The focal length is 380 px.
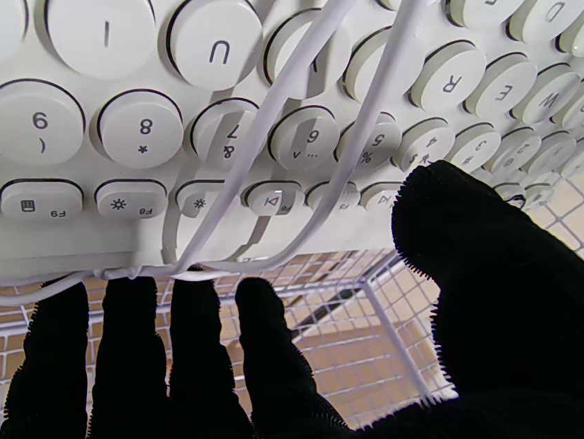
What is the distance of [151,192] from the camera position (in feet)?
0.25

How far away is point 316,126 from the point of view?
0.08m

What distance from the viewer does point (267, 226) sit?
103 millimetres

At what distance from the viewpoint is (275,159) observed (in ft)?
0.28

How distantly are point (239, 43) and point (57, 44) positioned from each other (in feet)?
0.10

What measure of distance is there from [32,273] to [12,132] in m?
0.04

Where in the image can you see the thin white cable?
[276,108]

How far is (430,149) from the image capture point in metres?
0.10

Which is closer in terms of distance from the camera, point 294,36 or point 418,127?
point 294,36

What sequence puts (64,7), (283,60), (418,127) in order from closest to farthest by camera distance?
(64,7) < (283,60) < (418,127)

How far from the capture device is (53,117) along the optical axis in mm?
57

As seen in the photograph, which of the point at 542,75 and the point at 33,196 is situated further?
the point at 542,75

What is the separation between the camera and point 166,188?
8.0cm

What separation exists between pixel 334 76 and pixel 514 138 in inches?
2.81

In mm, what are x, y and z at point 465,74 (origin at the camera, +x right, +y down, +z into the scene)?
(39, -33, 93)

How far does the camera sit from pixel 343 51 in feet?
0.23

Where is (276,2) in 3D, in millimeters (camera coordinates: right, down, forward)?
(-3, -37, 64)
